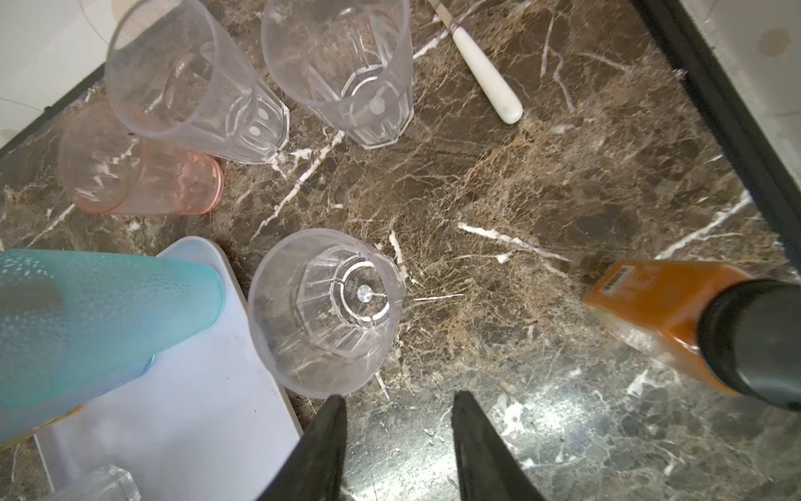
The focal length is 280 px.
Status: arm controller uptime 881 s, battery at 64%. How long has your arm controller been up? My arm controller has been up for 881 s.
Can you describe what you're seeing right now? I see a brown marbled countertop with several clear plastic cups, a pinkish cup, a teal container by a white tray, a white-handled utensil and an orange bottle with a black cap, with my gripper fingers at the bottom.
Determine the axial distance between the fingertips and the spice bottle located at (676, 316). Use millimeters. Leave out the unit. 35
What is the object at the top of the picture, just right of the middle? It is a utensil with a white handle.
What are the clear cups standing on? They are on a brown marbled countertop.
